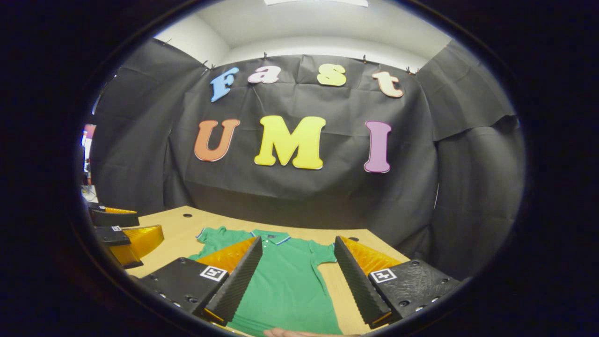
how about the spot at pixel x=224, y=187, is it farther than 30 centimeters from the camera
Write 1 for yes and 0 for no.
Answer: 1
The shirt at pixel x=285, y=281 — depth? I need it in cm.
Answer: 29.9 centimeters
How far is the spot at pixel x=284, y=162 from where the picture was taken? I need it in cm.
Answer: 74.0 centimeters
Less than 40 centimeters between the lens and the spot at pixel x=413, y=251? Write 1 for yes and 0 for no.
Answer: 0
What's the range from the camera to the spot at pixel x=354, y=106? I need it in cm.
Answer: 75.3 centimeters
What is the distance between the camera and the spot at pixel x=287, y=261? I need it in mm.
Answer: 397 millimeters
